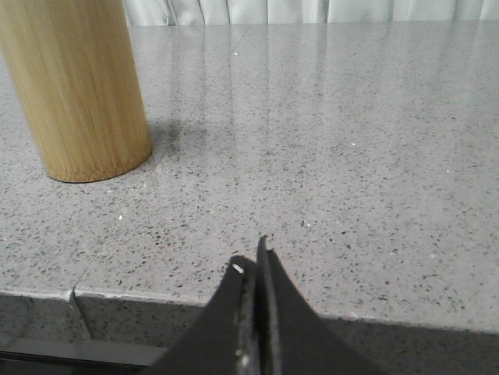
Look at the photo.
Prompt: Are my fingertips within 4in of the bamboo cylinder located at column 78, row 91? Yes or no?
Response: No.

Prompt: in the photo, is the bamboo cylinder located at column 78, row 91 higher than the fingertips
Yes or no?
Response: Yes.

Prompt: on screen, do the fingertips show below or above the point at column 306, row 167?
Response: Below.

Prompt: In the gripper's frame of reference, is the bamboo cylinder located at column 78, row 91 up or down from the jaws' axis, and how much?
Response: Up: 1.5in.

